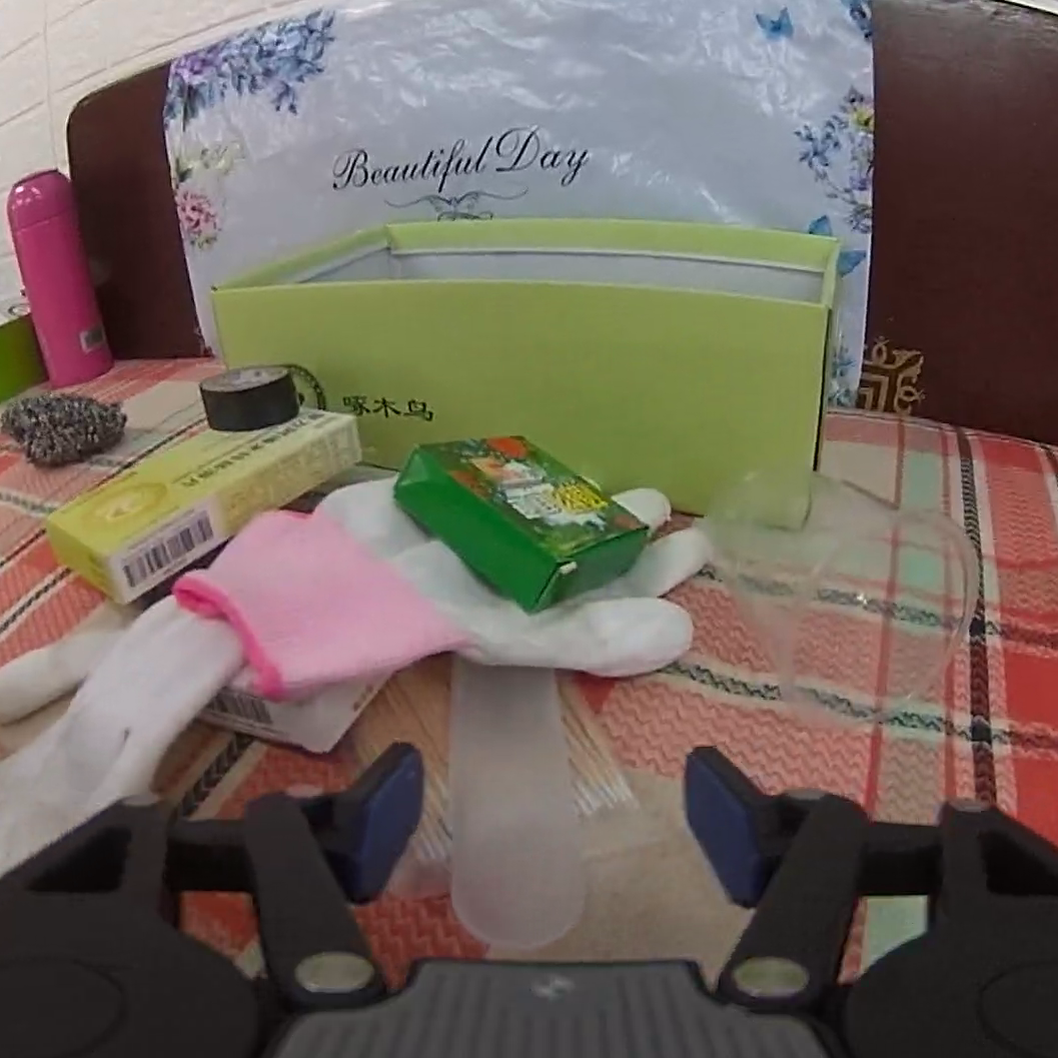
Horizontally in the photo, is the path from the yellow-green carton @ (189,496) to the frosted plastic tube to the right or to the left?
Right
Compared to the frosted plastic tube, which way vertically is the yellow-green carton @ (189,496) in the image, down or up?
Up
Is the green carton @ (540,533) wider than 100 mm in width?
No
which direction does the yellow-green carton @ (189,496) need to be dragged to reach the green carton @ (540,533), right or left?
Right
If the robot picked up the green carton @ (540,533), which way would it have to carry it in the image to reach the frosted plastic tube, down or up?
Down
What depth direction, closer to the camera or farther from it, takes the frosted plastic tube to the yellow-green carton @ (189,496)?
Farther
